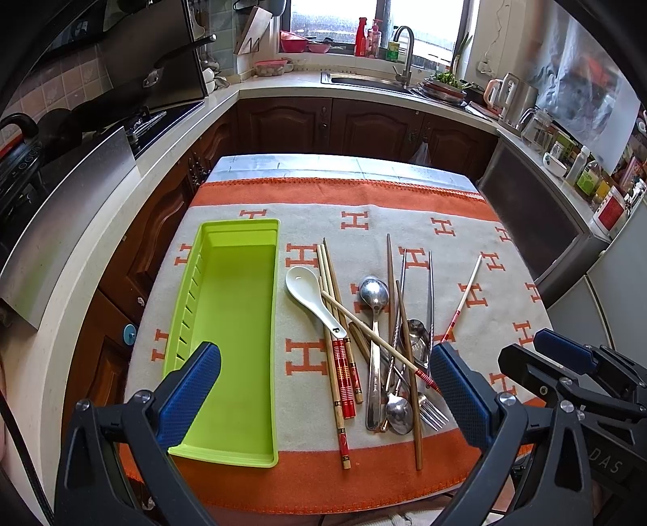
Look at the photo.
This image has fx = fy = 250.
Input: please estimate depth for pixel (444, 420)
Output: 0.227 metres.
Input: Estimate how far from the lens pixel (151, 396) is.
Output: 0.065 metres.
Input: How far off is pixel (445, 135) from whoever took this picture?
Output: 0.822 metres.
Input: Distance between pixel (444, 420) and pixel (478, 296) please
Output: 0.202 metres.
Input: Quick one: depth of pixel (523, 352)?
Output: 0.098 metres.
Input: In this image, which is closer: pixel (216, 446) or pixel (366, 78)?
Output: Pixel (216, 446).
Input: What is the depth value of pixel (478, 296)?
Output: 0.336 metres.
